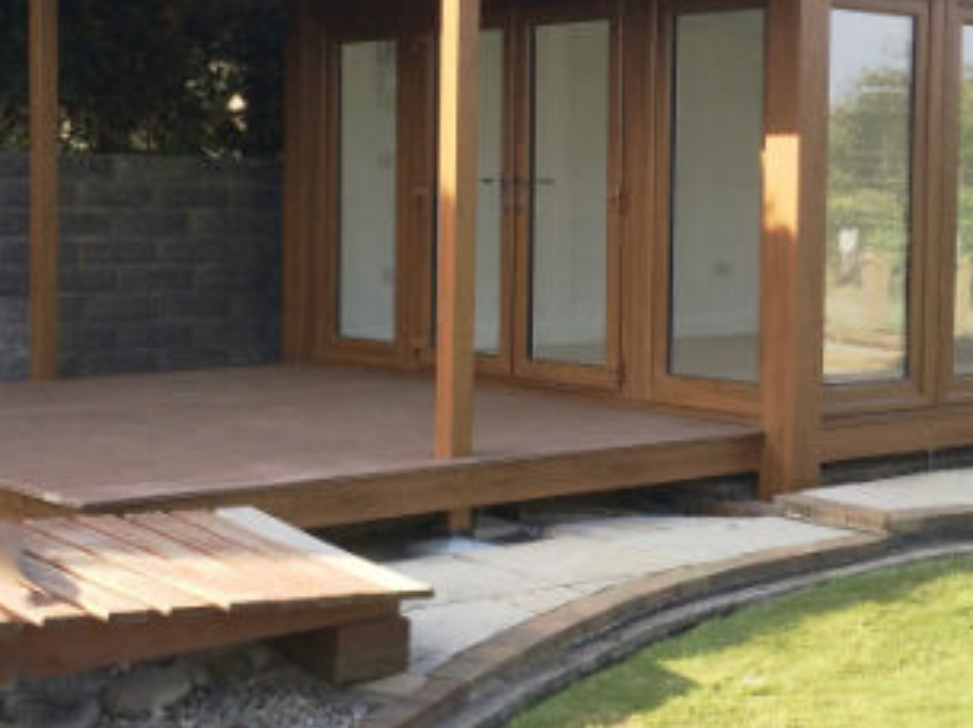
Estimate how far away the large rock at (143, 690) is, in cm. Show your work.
Endpoints: (106, 711), (191, 674)
Physical span ≈ 22.0 cm
Span in the image = √((191 − 106)² + (711 − 674)²) = 93 px
Focal length ≈ 1800 px
Distance from the camera = focal length × physical span ÷ span in the image = 1800 × 22.0 ÷ 93 = 425.8 cm
